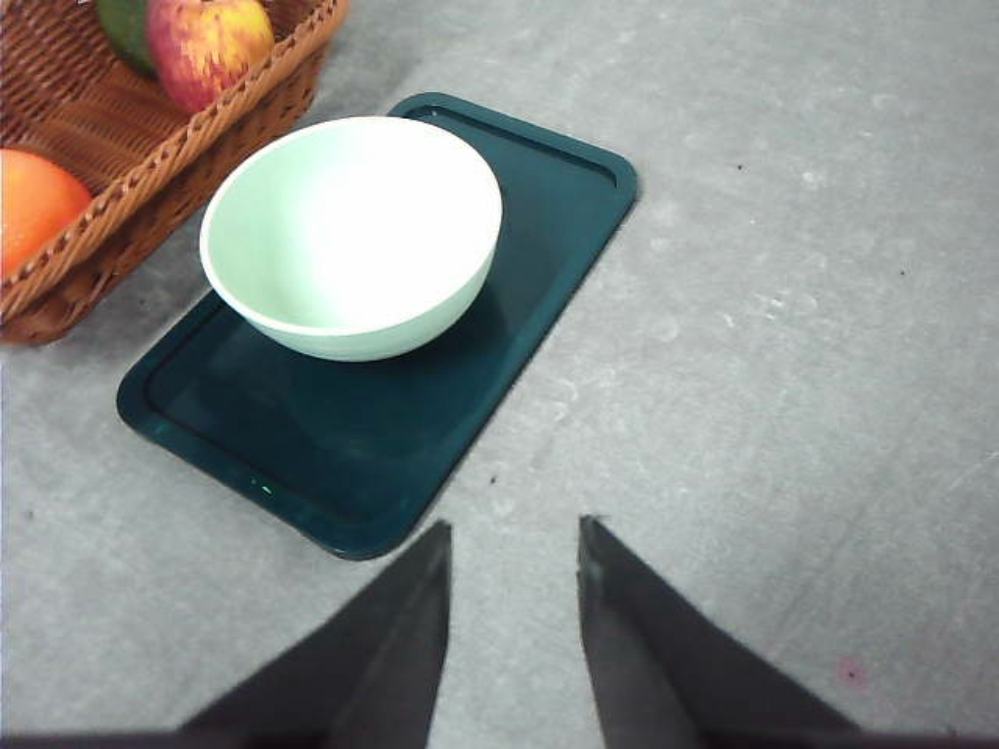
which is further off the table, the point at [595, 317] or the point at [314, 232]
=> The point at [314, 232] is higher.
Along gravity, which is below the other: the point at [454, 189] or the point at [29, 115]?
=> The point at [29, 115] is lower.
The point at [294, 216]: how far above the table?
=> It's 1.2 inches up.
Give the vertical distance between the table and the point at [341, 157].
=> Its height is 1.8 inches.
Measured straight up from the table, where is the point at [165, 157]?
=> It's 2.3 inches up.
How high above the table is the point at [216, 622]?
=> Its height is 0.0 inches.
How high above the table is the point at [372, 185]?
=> It's 1.3 inches up.
